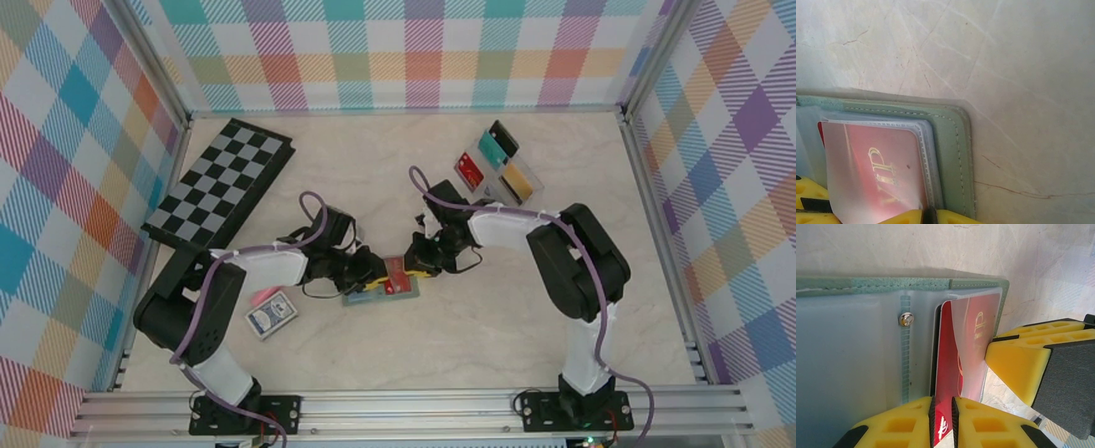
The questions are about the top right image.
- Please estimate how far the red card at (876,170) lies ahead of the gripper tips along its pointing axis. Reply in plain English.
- Measured along the approach axis, the fingertips are short of the red card at (876,170) by 1.1 centimetres.
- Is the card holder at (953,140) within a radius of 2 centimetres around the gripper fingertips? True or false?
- False.
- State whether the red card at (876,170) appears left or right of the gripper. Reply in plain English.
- To center on the red card at (876,170), the arm must translate left.
